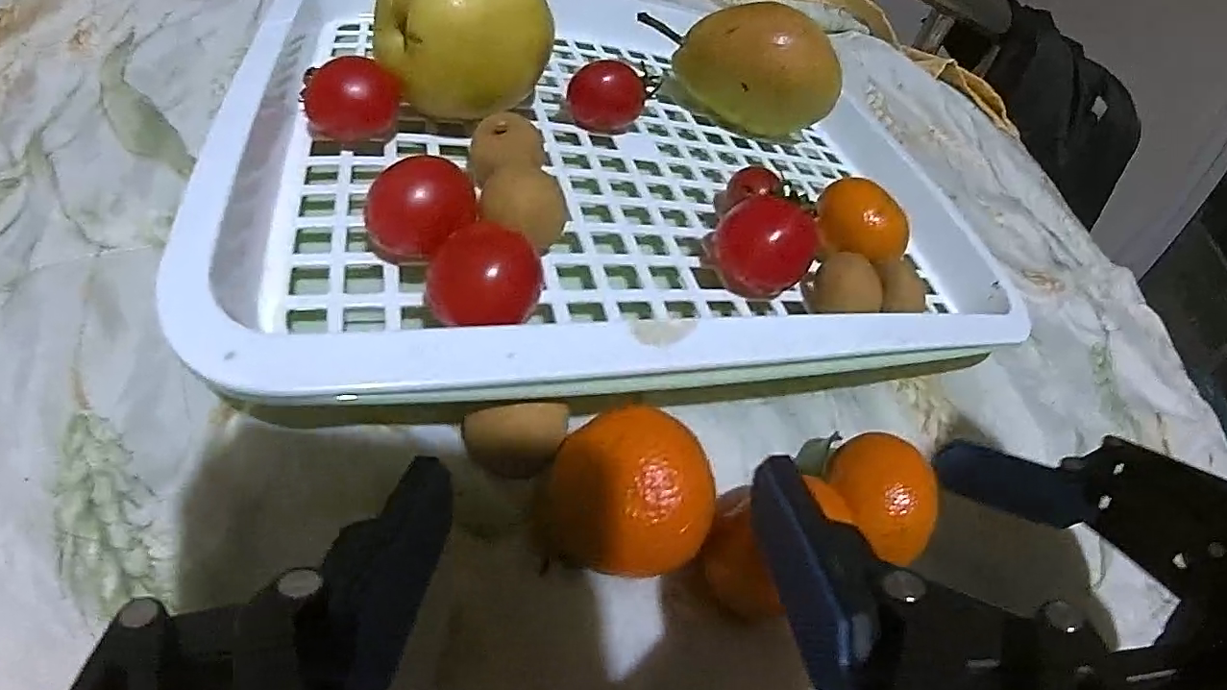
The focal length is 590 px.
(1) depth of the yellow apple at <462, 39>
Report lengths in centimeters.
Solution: 17.3 centimeters.
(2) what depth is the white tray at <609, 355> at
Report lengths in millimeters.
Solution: 129 millimeters.
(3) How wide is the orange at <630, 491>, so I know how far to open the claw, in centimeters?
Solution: 3.7 centimeters.
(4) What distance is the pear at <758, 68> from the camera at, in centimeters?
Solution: 24.5 centimeters.
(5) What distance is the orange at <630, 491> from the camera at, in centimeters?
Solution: 11.5 centimeters.
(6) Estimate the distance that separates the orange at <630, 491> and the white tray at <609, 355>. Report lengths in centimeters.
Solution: 3.0 centimeters.
